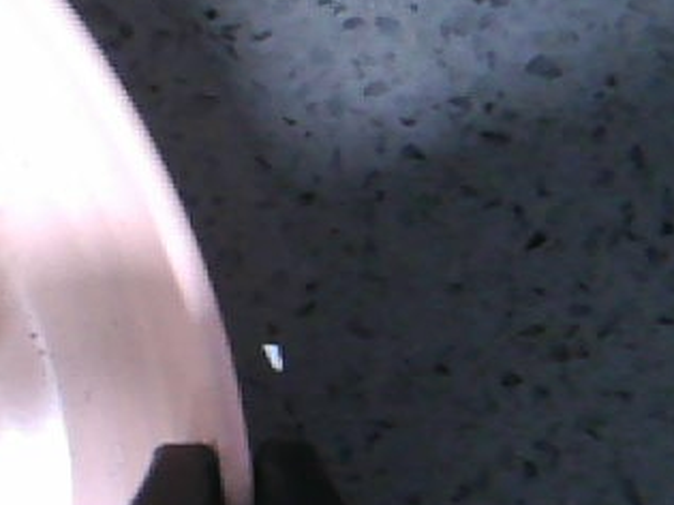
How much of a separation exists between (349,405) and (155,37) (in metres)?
0.05

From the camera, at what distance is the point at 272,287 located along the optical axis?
13.8 cm

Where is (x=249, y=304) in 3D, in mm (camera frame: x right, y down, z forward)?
(-12, 7, 139)

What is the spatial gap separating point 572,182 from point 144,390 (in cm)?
5.9

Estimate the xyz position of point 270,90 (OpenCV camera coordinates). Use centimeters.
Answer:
(-0.9, -2.1, 13.6)

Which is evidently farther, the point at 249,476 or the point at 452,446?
the point at 452,446

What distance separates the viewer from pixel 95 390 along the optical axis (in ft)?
0.43

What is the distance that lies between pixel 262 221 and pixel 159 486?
45mm

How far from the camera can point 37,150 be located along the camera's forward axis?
126 millimetres

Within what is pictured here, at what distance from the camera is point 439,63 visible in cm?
13.4

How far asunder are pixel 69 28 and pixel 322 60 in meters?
0.04

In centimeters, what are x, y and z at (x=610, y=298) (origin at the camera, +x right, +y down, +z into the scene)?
(3.4, 0.6, 13.7)

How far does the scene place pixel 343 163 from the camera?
0.14 m

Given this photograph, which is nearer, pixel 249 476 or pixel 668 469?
pixel 249 476

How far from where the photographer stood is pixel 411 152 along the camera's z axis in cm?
13.6

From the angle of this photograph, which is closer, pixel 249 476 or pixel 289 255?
pixel 249 476

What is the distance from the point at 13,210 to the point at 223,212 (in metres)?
0.03

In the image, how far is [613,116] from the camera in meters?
0.13

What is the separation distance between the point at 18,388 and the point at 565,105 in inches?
3.06

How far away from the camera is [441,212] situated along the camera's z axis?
0.14m

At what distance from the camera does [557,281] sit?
0.14 meters
